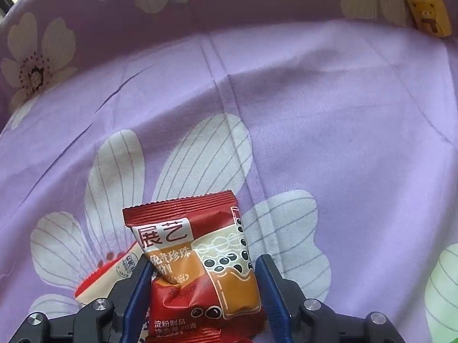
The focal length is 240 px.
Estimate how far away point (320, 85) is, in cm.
15.1
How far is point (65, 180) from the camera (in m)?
0.176
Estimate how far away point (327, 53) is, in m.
0.161
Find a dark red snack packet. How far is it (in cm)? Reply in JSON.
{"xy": [204, 292], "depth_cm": 9.6}
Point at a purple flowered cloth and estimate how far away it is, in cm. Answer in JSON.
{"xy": [158, 70], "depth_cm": 21.0}
